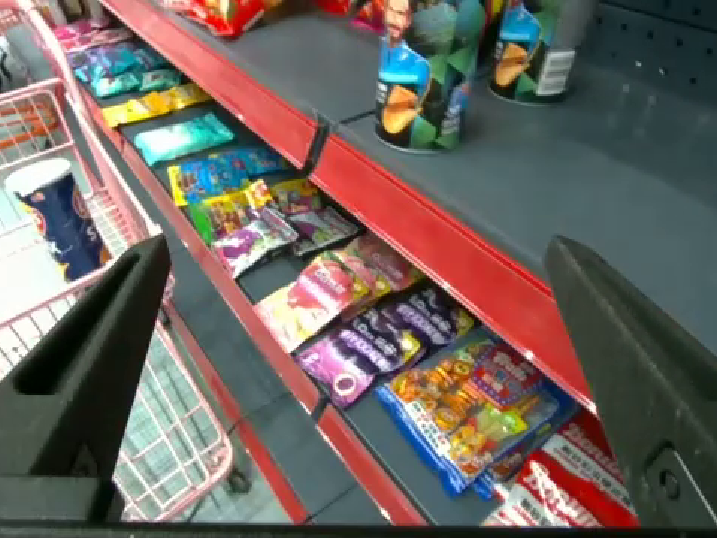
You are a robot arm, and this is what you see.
Please determine how far apart the can at (63, 221) and the surface at (390, 142) are. I need it in centimetres. Answer: 39.9
Which sits further from the lens, the can at (63, 221) or the surface at (444, 206)? Answer: can at (63, 221)
Check whether the distance from the camera to the surface at (390, 142) is below 70 cm. Write 1 for yes and 0 for no. Answer: 1
The surface at (566, 184) is further than the surface at (138, 339) by how much? I need it in centimetres. Answer: 24.1
The surface at (5, 47) to the surface at (408, 84), how far? I need it in centimetres. Answer: 273.5
Can you see whether the surface at (5, 47) or the surface at (632, 62) is farther from the camera? Answer: surface at (5, 47)
How far is the surface at (408, 84) from where the picture was taken? I need it in centimetres. Answer: 31.8
